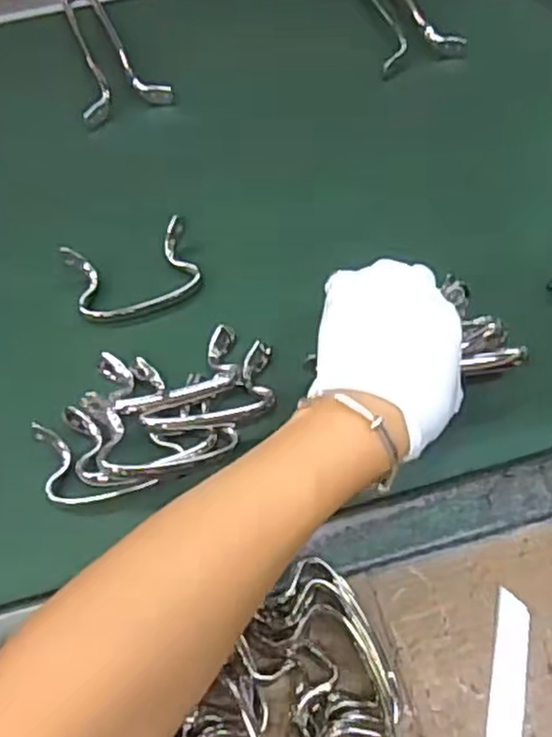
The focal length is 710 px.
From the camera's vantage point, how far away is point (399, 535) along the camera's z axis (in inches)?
16.84

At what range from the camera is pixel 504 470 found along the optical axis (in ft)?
1.466

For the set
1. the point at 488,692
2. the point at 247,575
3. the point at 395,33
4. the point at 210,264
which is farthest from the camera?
the point at 395,33

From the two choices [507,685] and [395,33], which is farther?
[395,33]

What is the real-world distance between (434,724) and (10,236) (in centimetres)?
64.0

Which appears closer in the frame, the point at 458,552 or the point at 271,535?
the point at 271,535

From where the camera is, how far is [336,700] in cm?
37.5

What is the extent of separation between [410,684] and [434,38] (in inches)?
19.61

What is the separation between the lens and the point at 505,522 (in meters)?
0.430

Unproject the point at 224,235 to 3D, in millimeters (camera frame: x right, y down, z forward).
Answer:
(-38, -97, 525)

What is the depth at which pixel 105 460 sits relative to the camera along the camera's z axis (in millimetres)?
427

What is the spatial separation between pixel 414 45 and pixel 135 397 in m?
0.381

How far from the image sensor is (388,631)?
405 mm

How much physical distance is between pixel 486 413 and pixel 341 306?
0.434ft

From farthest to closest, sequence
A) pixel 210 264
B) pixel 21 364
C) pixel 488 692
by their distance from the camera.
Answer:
1. pixel 21 364
2. pixel 210 264
3. pixel 488 692

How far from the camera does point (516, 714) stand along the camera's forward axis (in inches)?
15.11

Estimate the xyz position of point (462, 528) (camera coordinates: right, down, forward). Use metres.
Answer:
(0.113, 0.097, 0.428)

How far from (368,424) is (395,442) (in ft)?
0.062

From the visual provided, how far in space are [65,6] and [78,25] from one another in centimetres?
3.3

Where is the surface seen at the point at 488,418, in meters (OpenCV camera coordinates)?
(0.139, 0.033, 0.466)

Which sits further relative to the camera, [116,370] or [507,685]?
[116,370]

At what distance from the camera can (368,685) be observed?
15.13 inches

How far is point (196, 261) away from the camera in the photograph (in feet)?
1.688
